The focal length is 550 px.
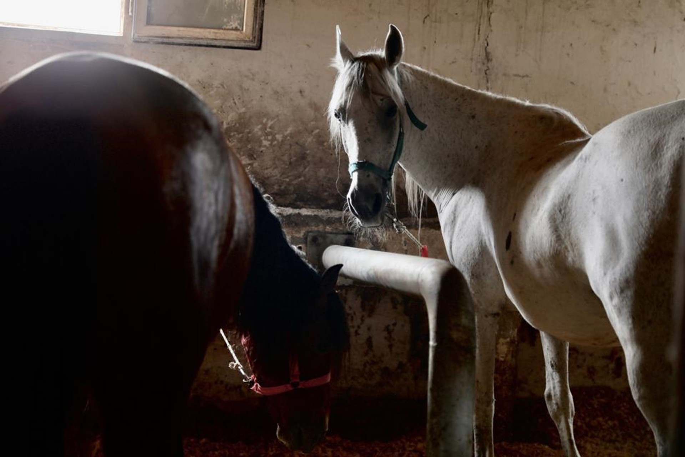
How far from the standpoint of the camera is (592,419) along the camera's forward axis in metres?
3.11

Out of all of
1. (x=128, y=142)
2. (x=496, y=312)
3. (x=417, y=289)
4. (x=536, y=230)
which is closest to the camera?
(x=128, y=142)

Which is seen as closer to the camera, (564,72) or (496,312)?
(496,312)

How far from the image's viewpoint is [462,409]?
1230mm

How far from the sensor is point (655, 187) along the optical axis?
1.32m

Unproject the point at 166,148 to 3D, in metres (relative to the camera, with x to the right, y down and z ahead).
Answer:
(-0.27, -0.12, 0.86)

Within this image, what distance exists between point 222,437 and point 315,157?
1.64m

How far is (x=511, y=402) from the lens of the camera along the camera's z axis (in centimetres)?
313

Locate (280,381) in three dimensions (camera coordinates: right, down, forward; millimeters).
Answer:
(-185, 453, 1639)

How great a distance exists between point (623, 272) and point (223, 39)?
8.29 feet

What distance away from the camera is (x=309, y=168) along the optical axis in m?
3.26

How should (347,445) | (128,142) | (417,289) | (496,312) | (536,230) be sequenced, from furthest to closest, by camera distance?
(347,445)
(496,312)
(536,230)
(417,289)
(128,142)

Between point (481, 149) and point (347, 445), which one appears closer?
point (481, 149)

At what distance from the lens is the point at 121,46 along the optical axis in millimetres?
3055

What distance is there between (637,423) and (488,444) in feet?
4.70

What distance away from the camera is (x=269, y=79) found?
3201 mm

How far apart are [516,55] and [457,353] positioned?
101 inches

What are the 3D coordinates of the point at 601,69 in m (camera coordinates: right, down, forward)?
(1.55, -0.96, 3.32)

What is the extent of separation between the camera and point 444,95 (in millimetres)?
2396

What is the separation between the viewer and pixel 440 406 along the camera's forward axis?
4.04ft

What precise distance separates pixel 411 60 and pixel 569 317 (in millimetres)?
1965

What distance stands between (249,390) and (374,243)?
1078mm
